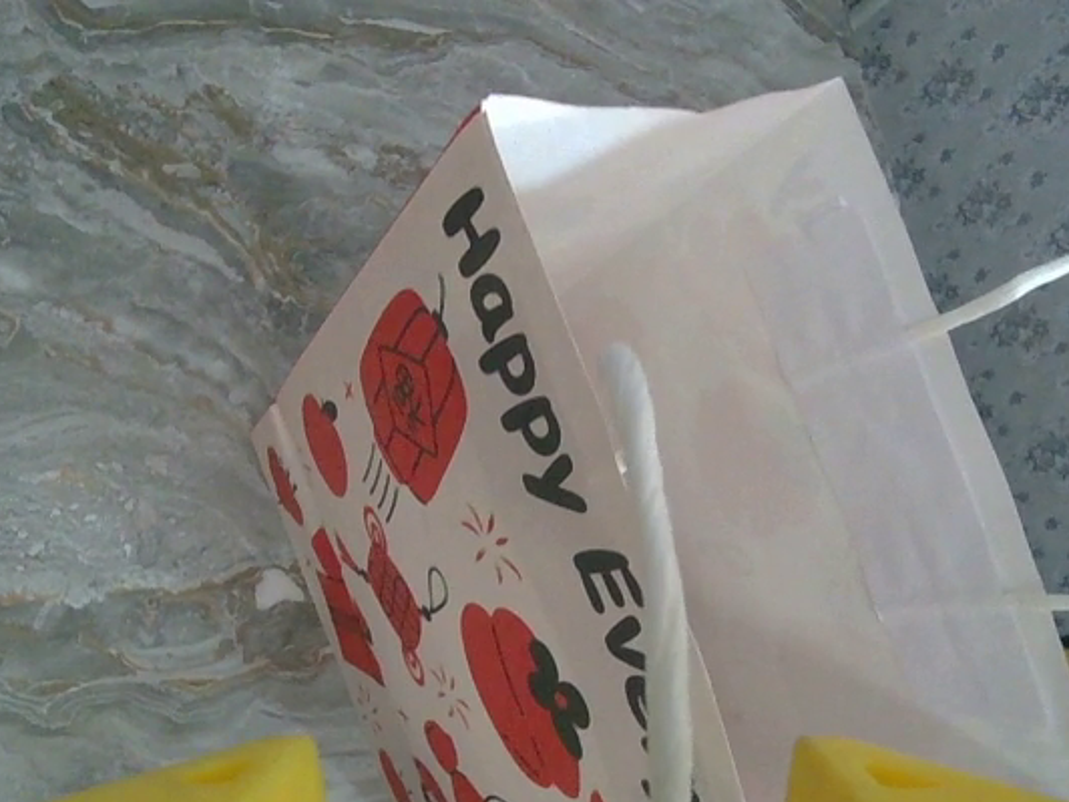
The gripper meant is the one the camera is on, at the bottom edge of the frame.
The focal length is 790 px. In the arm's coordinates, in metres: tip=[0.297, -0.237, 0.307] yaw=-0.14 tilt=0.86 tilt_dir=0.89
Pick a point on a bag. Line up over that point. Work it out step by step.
Bag: pixel (439, 443)
Where the gripper would land: (201, 717)
Gap right in the image ≈ 0.021 m
Gap up in the image ≈ 0.071 m
Image right, in the arm's axes = (cos(yaw), sin(yaw)) = (cos(-0.14), sin(-0.14)) = (0.990, -0.140)
Image up, in the arm's axes = (-sin(yaw), cos(yaw)) = (0.140, 0.990)
Move = gap right × image right + gap up × image up = 0.021 × (0.990, -0.140) + 0.071 × (0.140, 0.990) = (0.031, 0.067) m
Goal = tip + move = (0.297, -0.237) + (0.031, 0.067) = (0.328, -0.170) m
Distance to move = √(0.031² + 0.067²) = 0.074 m
Already lined up (within 0.02 m)? 0.074 ≥ 0.02, so no
